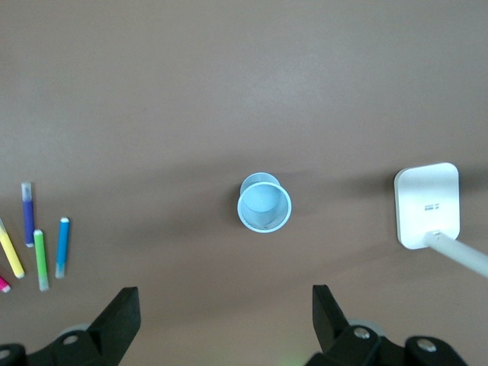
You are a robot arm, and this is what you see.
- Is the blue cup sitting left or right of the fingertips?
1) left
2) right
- 2) right
